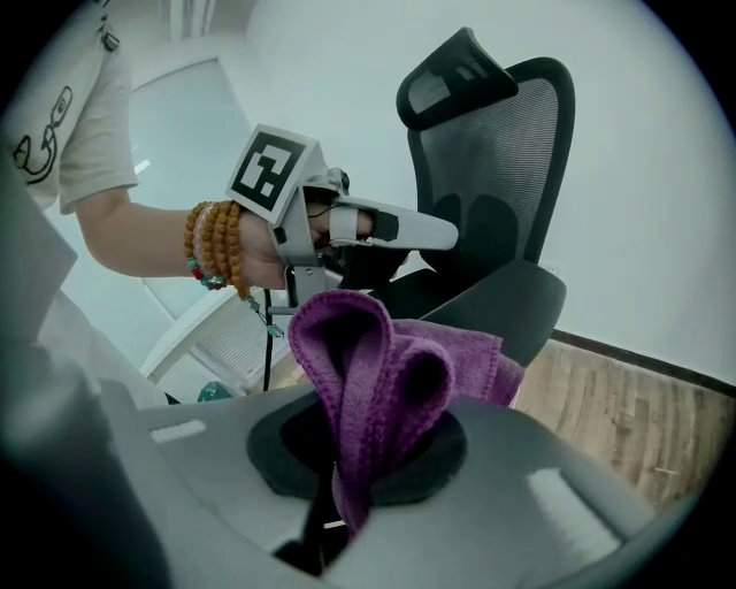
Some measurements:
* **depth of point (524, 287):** 15 cm
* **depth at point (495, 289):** 16 cm
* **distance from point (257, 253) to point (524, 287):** 26 cm
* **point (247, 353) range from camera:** 123 cm
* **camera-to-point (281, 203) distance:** 11 cm
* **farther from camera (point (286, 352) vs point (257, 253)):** point (286, 352)
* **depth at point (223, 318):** 108 cm
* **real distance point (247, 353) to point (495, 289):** 162 cm
